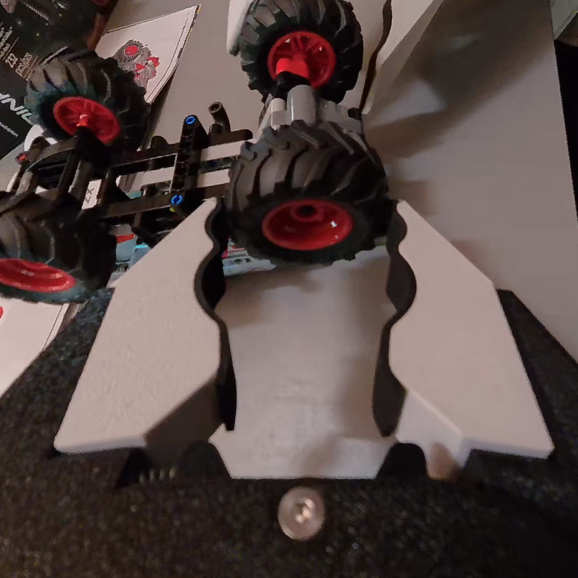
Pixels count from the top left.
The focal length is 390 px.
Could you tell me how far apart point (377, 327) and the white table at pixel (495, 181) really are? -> Close to 10.0 centimetres.
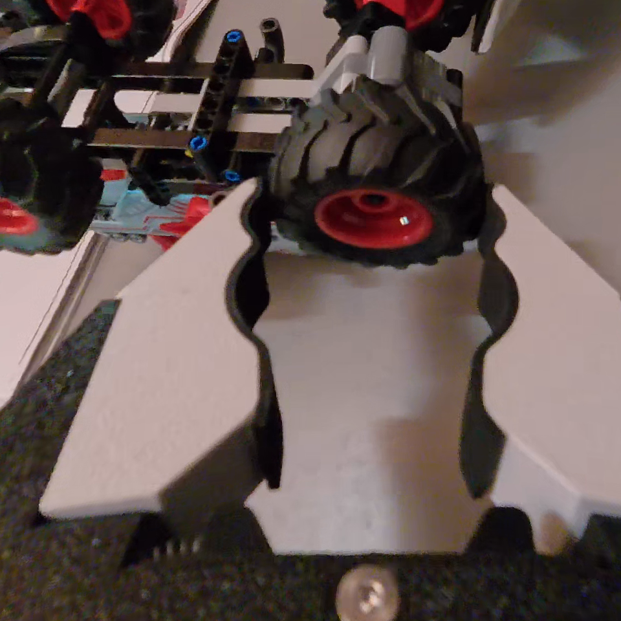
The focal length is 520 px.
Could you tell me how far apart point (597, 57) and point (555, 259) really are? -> Close to 15.9 centimetres.
